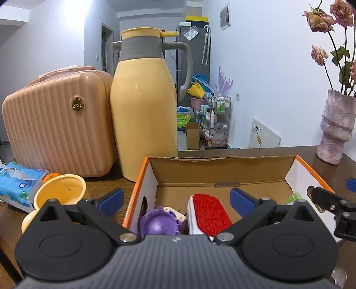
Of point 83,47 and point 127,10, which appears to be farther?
point 127,10

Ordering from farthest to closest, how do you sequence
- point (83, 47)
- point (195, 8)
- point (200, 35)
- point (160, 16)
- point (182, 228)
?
point (160, 16) → point (195, 8) → point (200, 35) → point (83, 47) → point (182, 228)

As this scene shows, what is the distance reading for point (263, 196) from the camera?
11.71 inches

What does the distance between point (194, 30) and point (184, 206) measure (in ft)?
9.533

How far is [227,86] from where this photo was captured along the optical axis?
6.297 ft

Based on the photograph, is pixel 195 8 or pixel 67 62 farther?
pixel 195 8

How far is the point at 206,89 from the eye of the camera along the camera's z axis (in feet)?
7.398

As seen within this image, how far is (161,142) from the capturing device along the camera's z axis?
1.091ft

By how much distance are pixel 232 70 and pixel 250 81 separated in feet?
1.480

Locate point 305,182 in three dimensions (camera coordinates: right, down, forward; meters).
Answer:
(0.263, 0.071, 0.263)

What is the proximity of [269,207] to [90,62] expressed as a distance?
2961mm

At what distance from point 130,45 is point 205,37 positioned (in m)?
2.747

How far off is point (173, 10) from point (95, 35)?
7.359 feet

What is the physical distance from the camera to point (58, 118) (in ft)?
0.873

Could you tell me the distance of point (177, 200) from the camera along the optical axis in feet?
0.982

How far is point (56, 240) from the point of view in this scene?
0.046 m

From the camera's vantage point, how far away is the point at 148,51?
0.874 ft

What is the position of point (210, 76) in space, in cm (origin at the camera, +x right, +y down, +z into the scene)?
(55.8, -122.8, 259.6)

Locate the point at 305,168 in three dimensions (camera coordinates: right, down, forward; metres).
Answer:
(0.266, 0.042, 0.267)

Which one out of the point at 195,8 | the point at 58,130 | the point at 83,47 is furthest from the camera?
the point at 195,8

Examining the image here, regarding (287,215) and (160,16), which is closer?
(287,215)

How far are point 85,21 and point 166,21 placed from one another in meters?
2.491

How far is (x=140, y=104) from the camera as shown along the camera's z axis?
285mm
